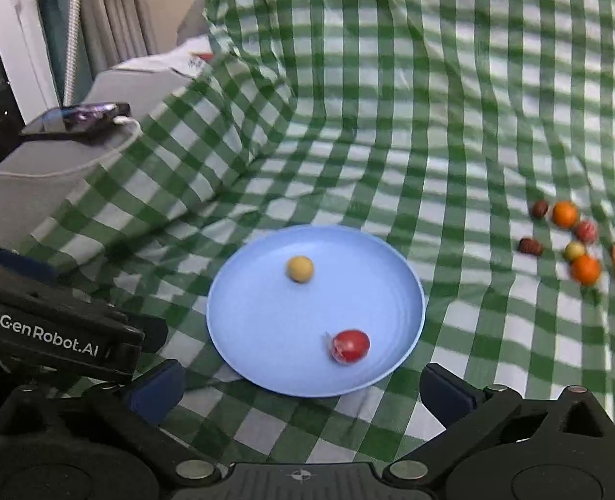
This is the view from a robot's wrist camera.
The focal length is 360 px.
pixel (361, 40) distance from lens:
56 centimetres.
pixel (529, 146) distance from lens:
49 centimetres.
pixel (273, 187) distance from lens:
50 centimetres.
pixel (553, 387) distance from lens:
25 centimetres.
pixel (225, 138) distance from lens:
50 centimetres.
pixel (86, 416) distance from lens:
7 centimetres.
